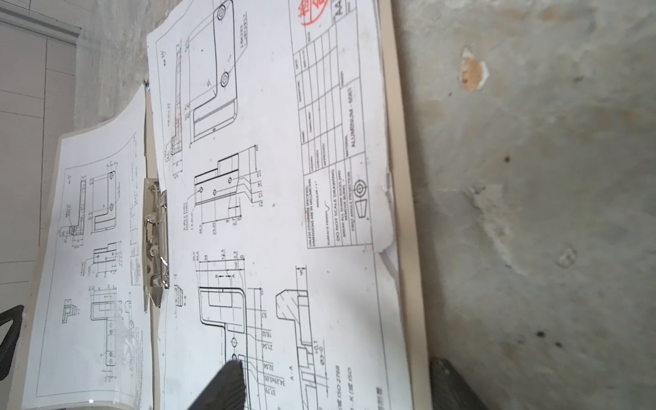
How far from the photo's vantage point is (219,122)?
198 mm

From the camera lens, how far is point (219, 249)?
7.65 inches

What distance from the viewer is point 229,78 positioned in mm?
190

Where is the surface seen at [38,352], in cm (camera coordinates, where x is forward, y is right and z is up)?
(31.4, -28.7, -13.6)

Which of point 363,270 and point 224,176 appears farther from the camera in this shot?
point 224,176

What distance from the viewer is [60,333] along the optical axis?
1.050 ft

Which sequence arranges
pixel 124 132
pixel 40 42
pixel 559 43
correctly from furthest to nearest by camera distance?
pixel 40 42, pixel 124 132, pixel 559 43

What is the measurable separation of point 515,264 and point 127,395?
0.36 metres

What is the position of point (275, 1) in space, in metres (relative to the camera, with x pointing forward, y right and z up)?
(0.160, -0.028, 0.099)

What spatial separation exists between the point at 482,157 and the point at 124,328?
35.3 centimetres

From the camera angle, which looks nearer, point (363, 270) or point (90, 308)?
point (363, 270)

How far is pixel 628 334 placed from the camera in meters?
0.07

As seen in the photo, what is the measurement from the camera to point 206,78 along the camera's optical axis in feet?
0.69

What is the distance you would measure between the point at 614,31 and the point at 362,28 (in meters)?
0.08

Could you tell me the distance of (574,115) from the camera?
2.96 inches

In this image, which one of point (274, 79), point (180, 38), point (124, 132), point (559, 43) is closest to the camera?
point (559, 43)

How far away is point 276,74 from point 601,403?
0.539 ft

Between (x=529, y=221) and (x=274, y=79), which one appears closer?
(x=529, y=221)

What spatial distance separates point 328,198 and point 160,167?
200mm

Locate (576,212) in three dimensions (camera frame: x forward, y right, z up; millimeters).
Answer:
(75, 62, -2)

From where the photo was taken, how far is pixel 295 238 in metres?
0.14

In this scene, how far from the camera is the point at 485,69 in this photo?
0.09 meters

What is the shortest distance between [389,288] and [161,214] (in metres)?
0.22
